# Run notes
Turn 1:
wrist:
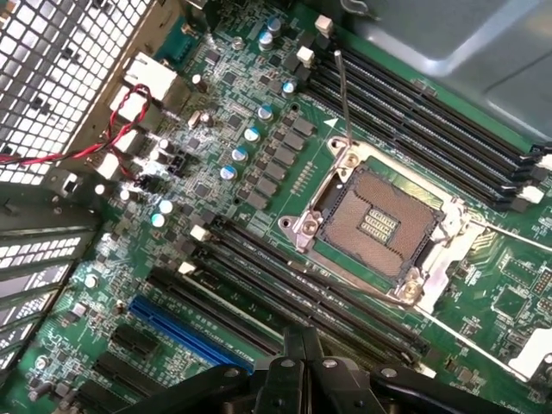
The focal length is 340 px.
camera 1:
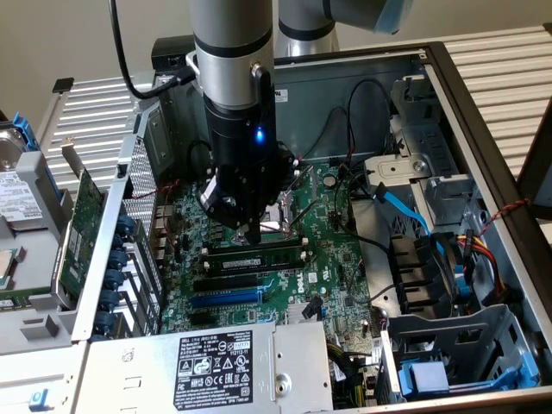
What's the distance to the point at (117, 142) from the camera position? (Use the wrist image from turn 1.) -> Its depth is about 18.9 centimeters.
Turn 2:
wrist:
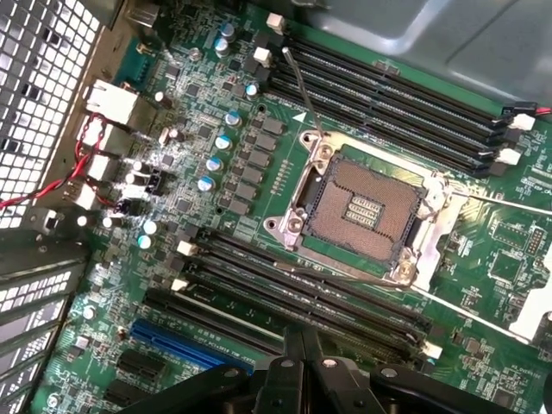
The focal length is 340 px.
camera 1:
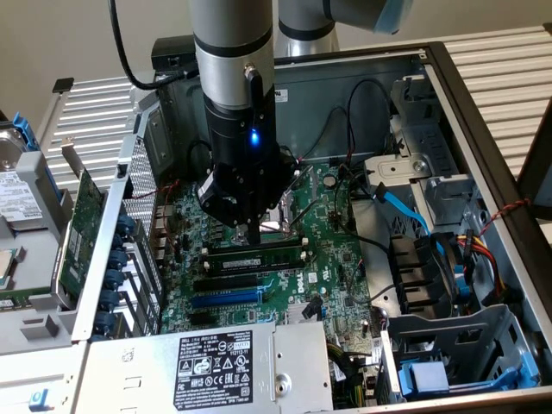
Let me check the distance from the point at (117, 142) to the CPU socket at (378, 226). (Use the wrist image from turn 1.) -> Straight line: 15.8 centimeters.
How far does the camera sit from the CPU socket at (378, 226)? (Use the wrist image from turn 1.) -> Estimated at 20.2 centimeters.
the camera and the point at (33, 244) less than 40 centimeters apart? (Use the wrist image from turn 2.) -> Yes.
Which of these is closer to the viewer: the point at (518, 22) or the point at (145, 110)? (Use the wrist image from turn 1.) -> Looks like the point at (518, 22).
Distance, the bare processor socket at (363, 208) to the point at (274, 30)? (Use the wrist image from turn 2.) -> They're about 11.9 centimeters apart.
